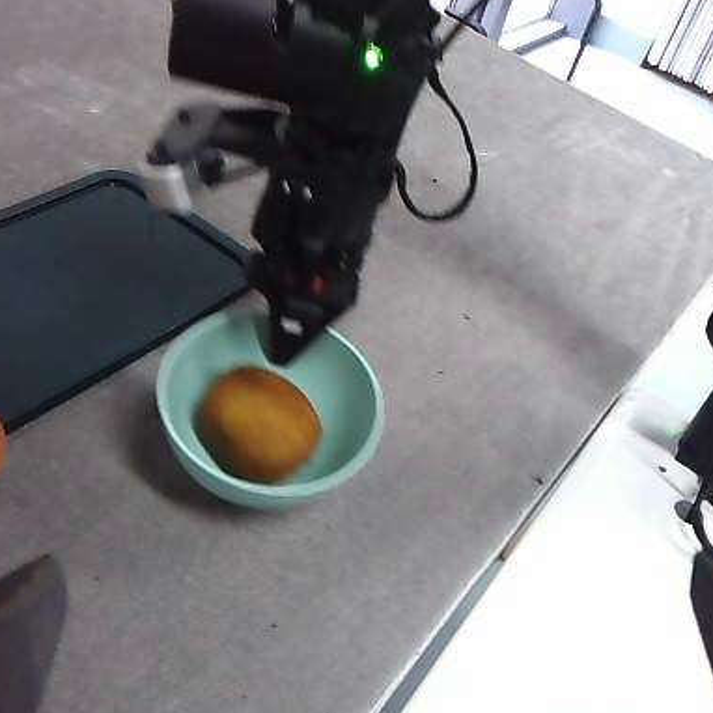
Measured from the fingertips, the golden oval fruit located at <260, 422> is 35.2cm away.
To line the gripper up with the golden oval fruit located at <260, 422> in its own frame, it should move 6.8cm left and 12.0cm down.
